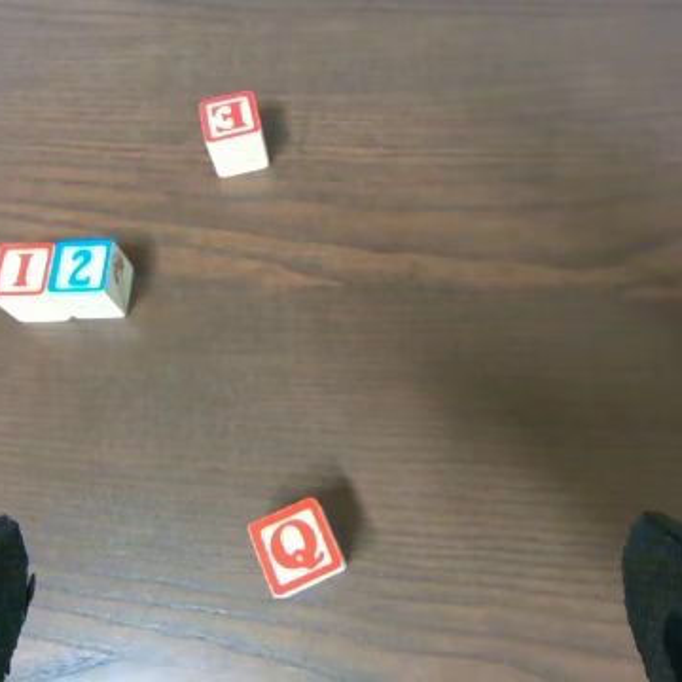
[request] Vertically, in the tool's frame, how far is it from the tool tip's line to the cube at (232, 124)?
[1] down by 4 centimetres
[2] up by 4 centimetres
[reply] 2
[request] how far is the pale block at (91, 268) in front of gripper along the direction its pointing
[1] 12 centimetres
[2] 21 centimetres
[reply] 2
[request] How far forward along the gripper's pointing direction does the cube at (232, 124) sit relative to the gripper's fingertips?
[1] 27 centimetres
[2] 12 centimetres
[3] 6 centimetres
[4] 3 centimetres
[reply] 1
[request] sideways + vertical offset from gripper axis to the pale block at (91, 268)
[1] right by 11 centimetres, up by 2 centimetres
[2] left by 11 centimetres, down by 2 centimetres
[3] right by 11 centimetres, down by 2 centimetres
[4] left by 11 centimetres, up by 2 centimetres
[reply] 2
